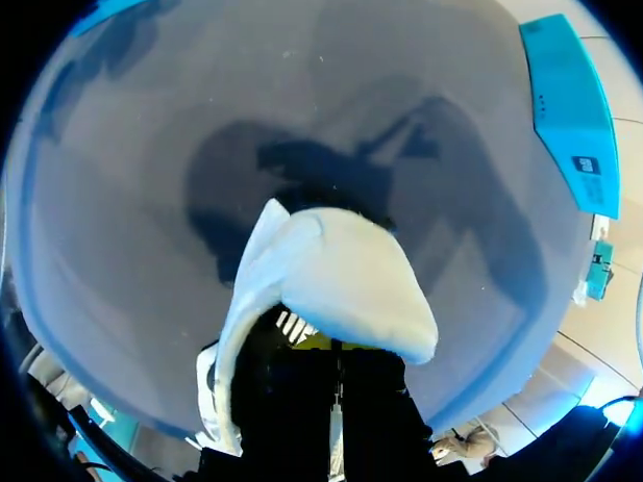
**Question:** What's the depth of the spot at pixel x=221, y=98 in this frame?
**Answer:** Approximately 4.9 in.

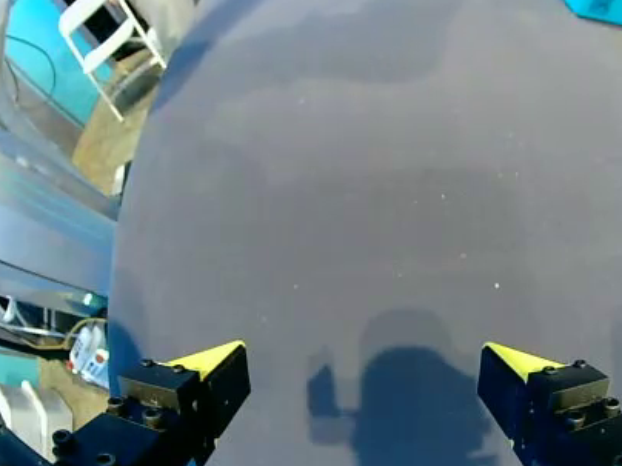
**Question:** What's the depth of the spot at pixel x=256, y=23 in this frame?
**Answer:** Approximately 16.2 in.

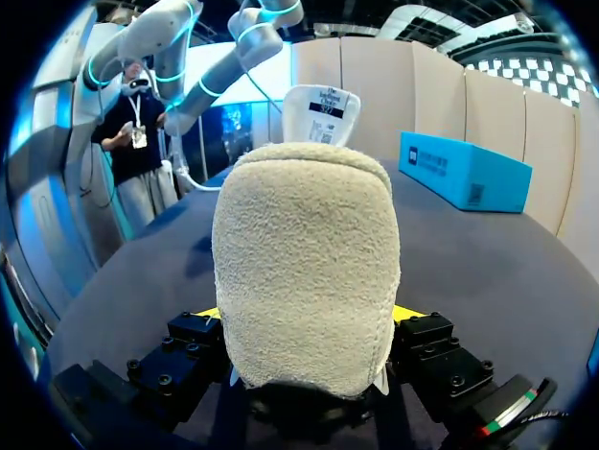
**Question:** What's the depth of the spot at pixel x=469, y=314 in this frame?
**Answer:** Approximately 4.8 in.

